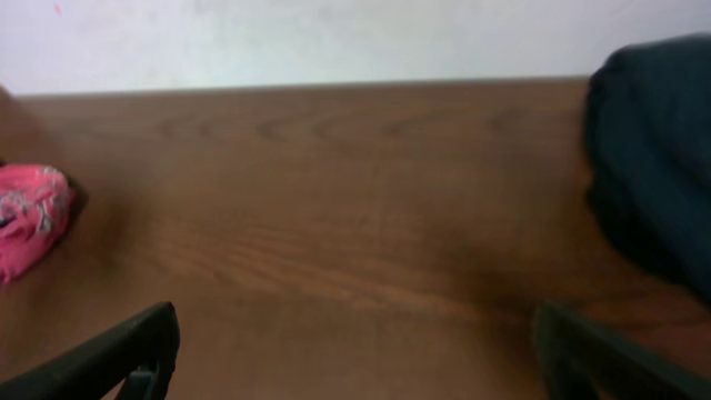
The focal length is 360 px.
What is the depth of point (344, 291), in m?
0.361
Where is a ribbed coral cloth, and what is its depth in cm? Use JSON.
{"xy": [36, 190], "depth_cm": 51.2}
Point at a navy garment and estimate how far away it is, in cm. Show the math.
Position in the image: (648, 116)
Edges: (648, 45), (648, 269)
Size in the image = 269 - 45 = 224 px
True size ≈ 19.8 cm
Distance from the camera = focal length · true size / size in the image = 360 · 19.8 / 224 = 31.8 cm
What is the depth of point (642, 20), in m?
0.403
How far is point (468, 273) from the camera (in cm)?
34.6
